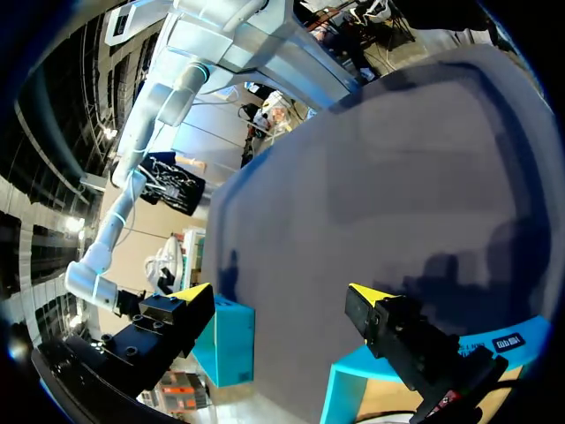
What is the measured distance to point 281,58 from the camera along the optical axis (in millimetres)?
560

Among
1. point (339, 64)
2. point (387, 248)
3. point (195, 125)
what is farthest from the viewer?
point (195, 125)

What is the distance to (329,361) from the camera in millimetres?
317

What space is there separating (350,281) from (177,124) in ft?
2.233

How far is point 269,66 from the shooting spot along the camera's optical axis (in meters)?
0.603

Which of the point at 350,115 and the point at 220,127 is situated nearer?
the point at 350,115

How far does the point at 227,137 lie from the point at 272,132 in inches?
29.55

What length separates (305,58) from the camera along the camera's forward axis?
1.933ft

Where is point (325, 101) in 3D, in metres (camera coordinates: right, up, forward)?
(0.221, 0.573, 0.784)

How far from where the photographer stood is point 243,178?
0.892 meters

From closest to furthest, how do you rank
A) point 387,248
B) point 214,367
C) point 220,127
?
point 387,248 < point 214,367 < point 220,127

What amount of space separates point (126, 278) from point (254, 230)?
88.80 inches

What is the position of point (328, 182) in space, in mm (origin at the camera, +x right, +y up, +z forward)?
(123, 87, 463)

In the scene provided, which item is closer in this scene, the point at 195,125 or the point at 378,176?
the point at 378,176

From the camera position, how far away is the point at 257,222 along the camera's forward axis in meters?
0.686

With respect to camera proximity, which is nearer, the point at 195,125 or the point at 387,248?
the point at 387,248

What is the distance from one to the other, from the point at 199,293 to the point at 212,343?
94.2 cm

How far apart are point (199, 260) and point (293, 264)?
175.9 cm

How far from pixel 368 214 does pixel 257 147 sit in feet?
8.689

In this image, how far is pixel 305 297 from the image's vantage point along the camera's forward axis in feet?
1.407

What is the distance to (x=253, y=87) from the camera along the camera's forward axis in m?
2.241

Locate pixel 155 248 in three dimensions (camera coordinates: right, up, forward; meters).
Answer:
(-1.576, -0.407, 1.950)

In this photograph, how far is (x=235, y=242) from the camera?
0.792 m
